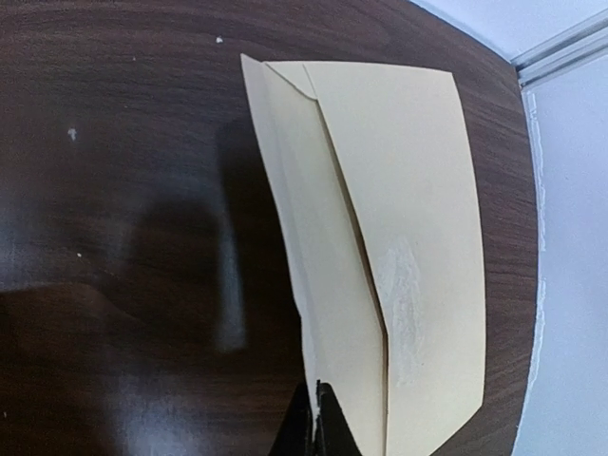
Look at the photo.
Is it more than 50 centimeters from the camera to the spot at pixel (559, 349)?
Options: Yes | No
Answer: No
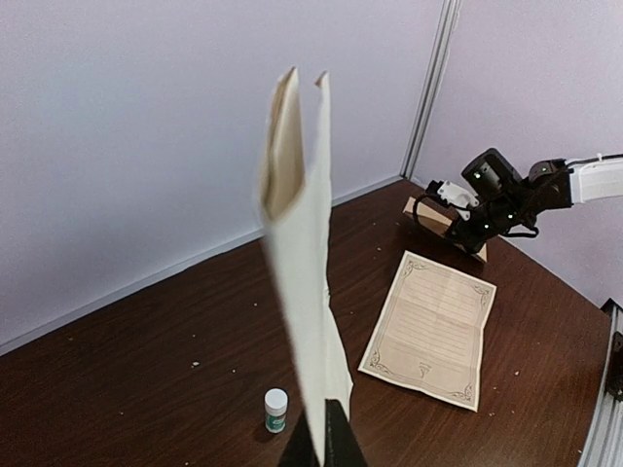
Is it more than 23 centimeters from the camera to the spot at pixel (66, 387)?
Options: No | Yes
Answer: Yes
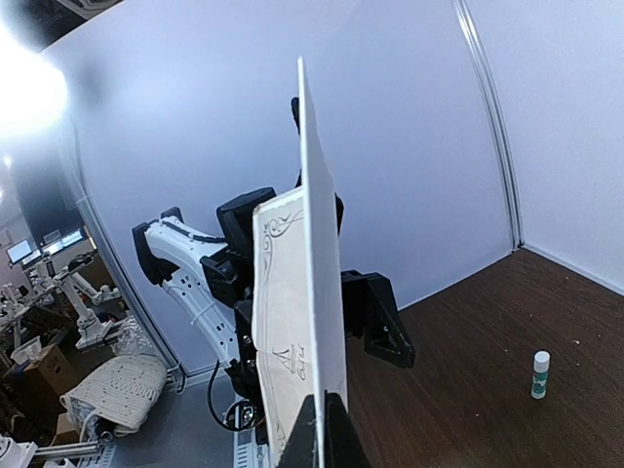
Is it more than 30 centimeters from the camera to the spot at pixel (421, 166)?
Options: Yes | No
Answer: Yes
